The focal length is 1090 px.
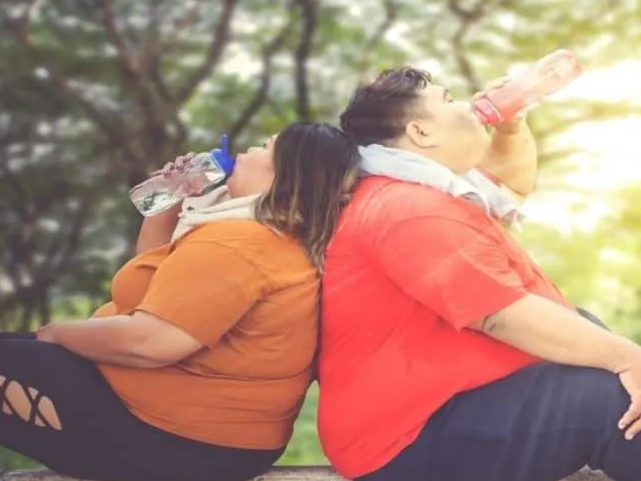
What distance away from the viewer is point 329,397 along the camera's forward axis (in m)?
2.29

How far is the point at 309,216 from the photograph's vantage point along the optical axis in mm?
2248

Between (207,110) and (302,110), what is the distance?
0.62m

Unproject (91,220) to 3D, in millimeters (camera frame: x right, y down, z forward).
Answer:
(-1443, -123, 6846)

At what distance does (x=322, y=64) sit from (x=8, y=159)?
220 cm

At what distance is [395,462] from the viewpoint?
225 cm

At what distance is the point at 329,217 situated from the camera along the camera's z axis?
7.40ft

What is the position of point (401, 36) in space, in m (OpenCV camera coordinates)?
(0.47, -1.20, 6.38)

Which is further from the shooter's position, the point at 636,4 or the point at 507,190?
the point at 636,4

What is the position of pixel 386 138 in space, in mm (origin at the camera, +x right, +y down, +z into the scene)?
(144, -222, 2361)

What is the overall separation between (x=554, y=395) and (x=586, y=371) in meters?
0.08

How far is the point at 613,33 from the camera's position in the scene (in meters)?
6.45

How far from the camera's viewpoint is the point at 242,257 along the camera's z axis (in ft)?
7.12

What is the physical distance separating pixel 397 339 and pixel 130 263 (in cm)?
61

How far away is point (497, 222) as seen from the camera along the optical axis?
231 centimetres

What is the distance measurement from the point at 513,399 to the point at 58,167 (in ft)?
17.1

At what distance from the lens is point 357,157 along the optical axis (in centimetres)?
231

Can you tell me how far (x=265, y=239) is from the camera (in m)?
2.21

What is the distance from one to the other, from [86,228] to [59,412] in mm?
4759

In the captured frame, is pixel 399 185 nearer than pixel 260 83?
Yes

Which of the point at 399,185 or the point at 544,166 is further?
the point at 544,166
